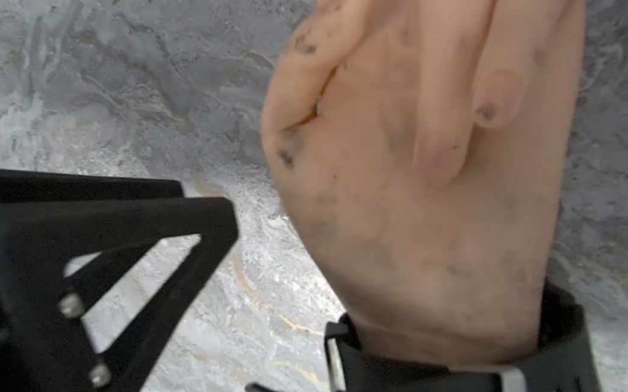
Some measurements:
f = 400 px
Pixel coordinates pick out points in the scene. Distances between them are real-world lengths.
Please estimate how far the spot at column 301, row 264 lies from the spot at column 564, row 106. The distance is about 0.115m.
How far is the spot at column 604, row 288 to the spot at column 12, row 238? 0.173m or so.
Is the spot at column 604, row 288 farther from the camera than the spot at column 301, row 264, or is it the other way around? My answer is the spot at column 301, row 264.
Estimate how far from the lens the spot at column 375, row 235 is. The spot at column 375, row 235 sits about 0.124m away.
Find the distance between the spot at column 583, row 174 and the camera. 0.144m from the camera.
